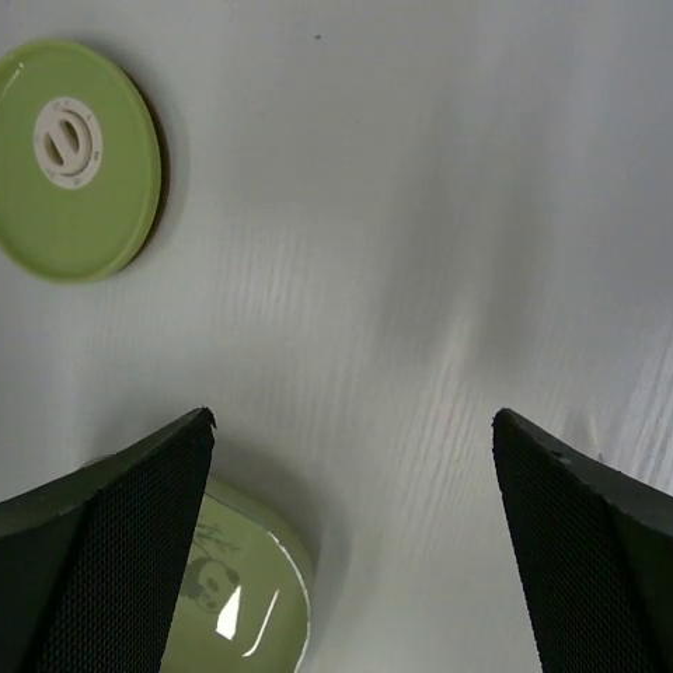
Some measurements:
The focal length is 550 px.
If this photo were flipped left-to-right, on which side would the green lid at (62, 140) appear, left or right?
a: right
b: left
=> a
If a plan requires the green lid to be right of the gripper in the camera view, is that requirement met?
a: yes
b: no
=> b
